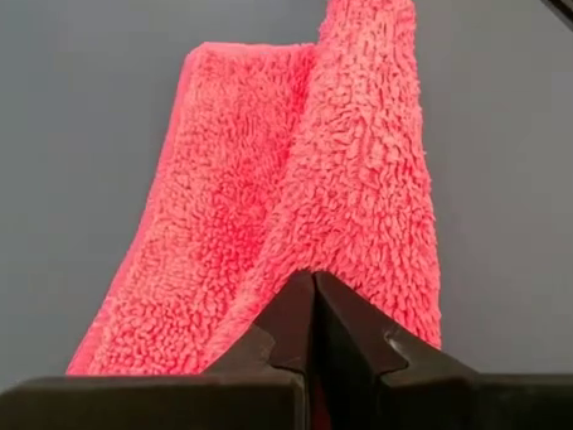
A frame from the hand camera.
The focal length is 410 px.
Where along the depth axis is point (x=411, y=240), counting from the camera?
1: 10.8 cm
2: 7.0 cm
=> 1: 10.8 cm
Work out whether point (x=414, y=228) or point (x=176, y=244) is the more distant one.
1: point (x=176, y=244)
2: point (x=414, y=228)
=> 1: point (x=176, y=244)
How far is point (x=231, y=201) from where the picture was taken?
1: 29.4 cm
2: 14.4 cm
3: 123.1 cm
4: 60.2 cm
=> 2: 14.4 cm
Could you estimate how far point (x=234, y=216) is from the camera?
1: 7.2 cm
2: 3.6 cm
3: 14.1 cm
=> 3: 14.1 cm
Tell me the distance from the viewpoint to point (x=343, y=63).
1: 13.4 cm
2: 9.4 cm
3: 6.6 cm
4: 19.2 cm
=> 1: 13.4 cm
